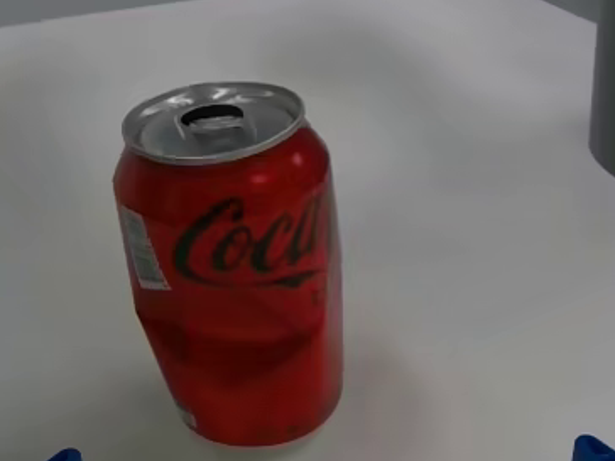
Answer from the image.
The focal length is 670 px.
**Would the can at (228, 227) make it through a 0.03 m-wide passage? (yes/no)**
no

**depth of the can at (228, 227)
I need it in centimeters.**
about 18.3 cm

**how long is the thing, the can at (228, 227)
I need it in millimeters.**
about 126 mm

